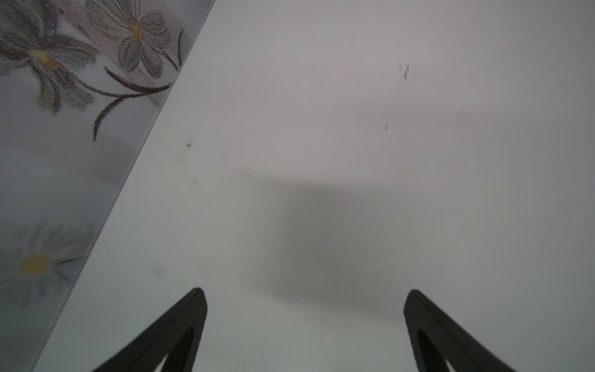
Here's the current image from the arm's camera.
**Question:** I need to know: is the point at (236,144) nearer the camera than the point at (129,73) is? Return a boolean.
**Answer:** True

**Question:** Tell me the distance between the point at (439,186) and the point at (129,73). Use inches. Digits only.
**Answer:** 14.7

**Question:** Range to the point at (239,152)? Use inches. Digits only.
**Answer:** 8.3

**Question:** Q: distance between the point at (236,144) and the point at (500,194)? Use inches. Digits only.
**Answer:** 9.0

